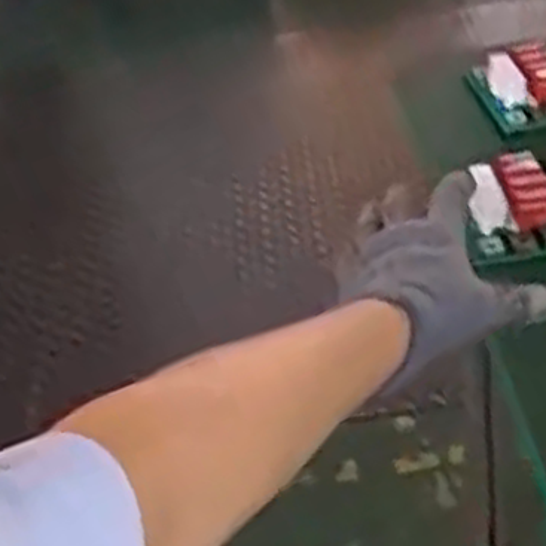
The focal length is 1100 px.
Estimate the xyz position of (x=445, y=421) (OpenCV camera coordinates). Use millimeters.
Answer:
(243, 208, 1551)

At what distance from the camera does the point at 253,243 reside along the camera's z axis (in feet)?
6.931

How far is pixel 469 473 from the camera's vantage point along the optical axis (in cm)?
146.6

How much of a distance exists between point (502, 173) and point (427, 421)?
85.0 centimetres

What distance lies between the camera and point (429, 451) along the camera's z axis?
1.503 meters

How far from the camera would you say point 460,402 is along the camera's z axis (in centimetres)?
157.5

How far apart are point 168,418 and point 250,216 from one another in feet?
5.658

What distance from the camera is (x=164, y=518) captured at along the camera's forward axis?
377 millimetres

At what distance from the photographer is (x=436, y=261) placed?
58.1 cm

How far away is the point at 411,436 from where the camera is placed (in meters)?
1.546

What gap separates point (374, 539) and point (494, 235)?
2.481ft

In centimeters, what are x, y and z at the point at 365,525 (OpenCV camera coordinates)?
(12.0, 32.5, 144.1)

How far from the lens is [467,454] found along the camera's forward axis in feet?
4.876

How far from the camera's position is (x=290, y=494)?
1485 millimetres

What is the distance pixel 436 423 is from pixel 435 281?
3.289ft

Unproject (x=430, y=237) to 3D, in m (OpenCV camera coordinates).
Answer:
(0.086, -0.020, 0.595)
